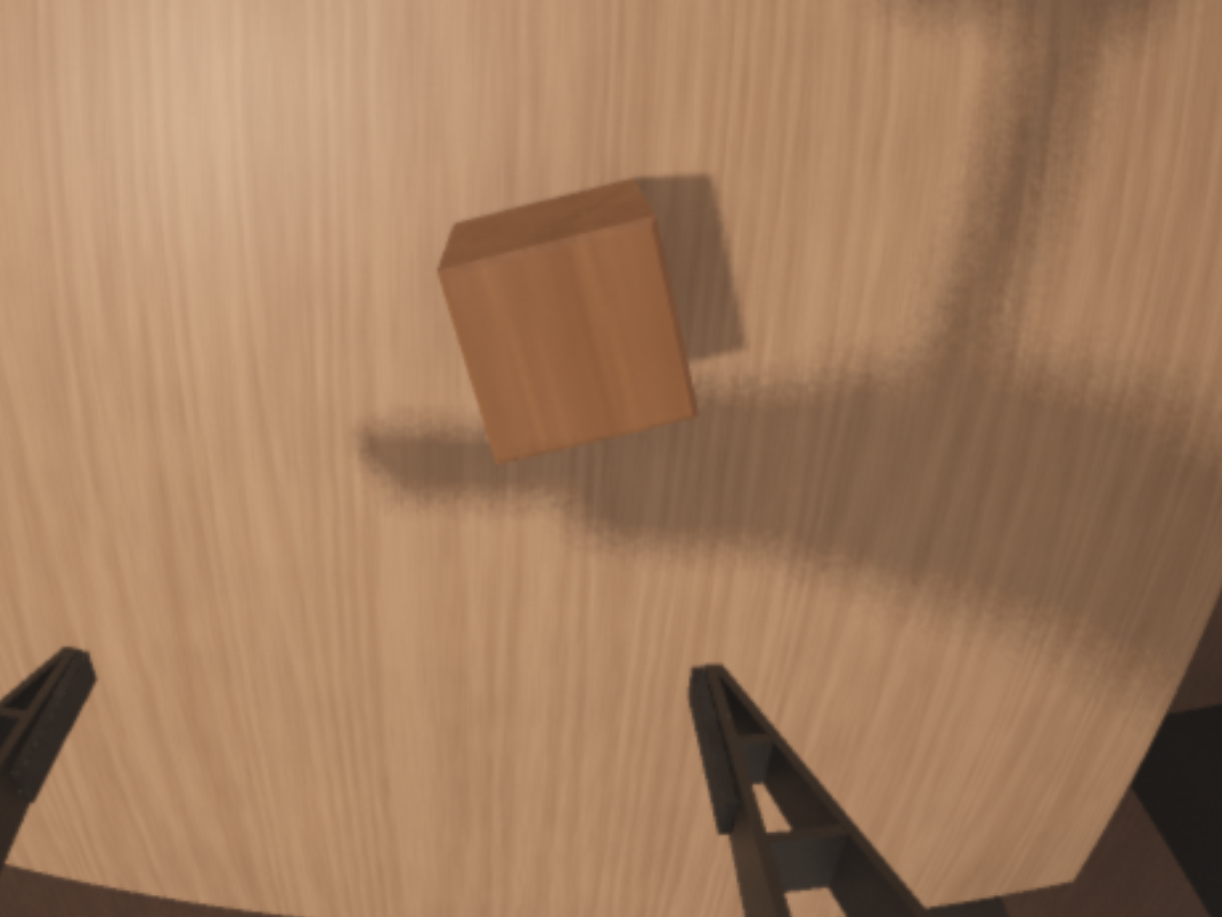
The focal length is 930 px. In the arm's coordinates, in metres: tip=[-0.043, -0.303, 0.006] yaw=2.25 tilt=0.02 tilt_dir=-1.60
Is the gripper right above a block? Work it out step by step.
Block: pixel (568, 322)
Spot straight below the gripper: (433, 426)
Offset right in the image ≈ 0.029 m
Offset up in the image ≈ 0.039 m
Image right, in the arm's axes = (cos(yaw), sin(yaw)) = (cos(2.25), sin(2.25)) = (-0.628, 0.778)
Image up, in the arm's axes = (-sin(yaw), cos(yaw)) = (-0.778, -0.628)
Move = offset right · image right + offset up · image up = 0.029 · (-0.628, 0.778) + 0.039 · (-0.778, -0.628) = (-0.049, -0.002) m
Goal = tip + move = (-0.043, -0.303) + (-0.049, -0.002) = (-0.092, -0.305) m
Distance to move = √((-0.049)² + (-0.002)²) = 0.049 m
Lined up (within 0.02 m)? 0.049 ≥ 0.02, so no
